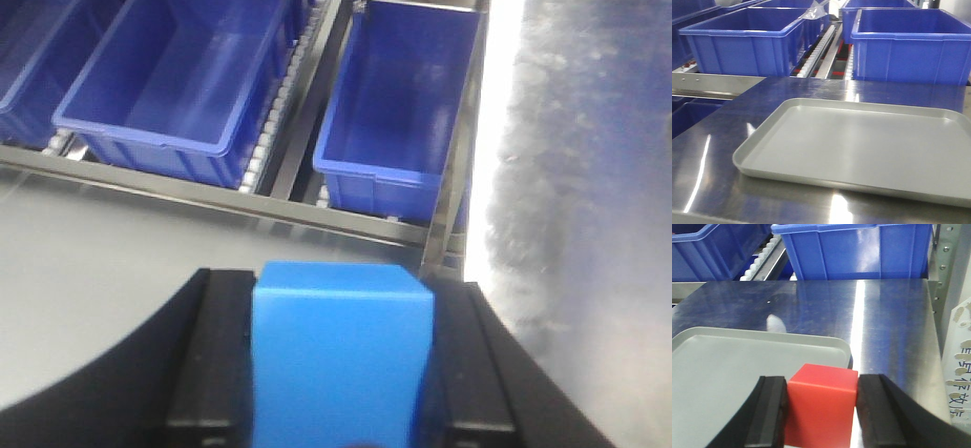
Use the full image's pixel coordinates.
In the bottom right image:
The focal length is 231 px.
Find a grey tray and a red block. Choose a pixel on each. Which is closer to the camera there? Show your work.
Grey tray: at (742, 363), depth ≈ 39.5 cm
Red block: at (820, 413), depth ≈ 10.6 cm
Compare the depths: 10.6 < 39.5
Answer: red block
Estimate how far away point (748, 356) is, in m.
0.408
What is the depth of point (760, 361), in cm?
39.7
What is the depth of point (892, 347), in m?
0.376
